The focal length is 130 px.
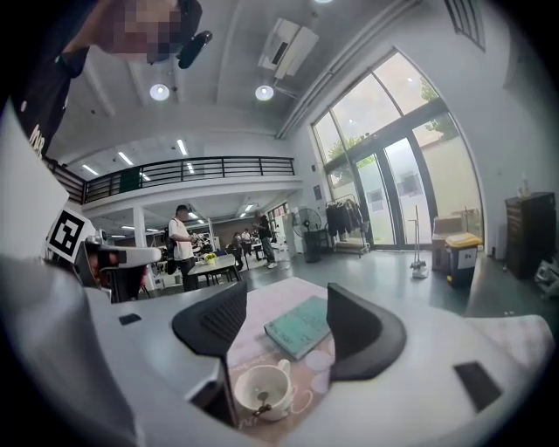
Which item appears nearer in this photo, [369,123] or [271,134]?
[369,123]

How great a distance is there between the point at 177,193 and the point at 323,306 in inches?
162.01

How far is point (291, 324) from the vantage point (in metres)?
0.357

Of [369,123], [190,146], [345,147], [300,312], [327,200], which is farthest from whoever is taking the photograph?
[190,146]

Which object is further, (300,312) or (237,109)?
(237,109)

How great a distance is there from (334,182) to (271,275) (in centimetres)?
319.0

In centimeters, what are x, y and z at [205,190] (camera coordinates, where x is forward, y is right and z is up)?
(332.6, -219.0, 82.0)

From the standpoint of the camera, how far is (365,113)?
236.3 cm

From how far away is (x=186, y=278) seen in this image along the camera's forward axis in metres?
1.793

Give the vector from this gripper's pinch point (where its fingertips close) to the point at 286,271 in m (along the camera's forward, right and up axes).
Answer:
(2.975, 0.064, -1.222)

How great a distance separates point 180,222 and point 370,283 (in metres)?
3.279

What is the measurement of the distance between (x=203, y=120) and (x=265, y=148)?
8.381 feet

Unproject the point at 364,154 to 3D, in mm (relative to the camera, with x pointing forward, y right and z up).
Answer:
(2690, 1957, 1596)

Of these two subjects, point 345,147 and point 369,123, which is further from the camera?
point 345,147

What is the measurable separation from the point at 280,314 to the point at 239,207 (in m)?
6.072

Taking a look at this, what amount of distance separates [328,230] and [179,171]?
4.761 metres

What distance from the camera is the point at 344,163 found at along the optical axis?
3.248 metres

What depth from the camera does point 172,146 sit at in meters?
4.275

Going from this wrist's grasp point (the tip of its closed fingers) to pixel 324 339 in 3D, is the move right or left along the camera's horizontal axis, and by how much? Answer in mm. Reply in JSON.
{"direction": "right", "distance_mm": 125}

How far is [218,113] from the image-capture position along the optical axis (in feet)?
12.340

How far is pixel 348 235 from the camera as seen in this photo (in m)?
3.693

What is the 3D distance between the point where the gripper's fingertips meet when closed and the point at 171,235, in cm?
232.7

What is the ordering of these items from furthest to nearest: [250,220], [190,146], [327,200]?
[250,220] → [190,146] → [327,200]

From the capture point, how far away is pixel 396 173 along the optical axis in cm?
218.5

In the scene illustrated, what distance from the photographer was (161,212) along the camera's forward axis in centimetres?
401.6

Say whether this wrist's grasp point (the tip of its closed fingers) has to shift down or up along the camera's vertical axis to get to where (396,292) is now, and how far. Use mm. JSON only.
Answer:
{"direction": "down", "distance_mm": 856}

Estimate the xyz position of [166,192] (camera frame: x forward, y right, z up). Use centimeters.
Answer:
(285.1, -321.2, 75.2)
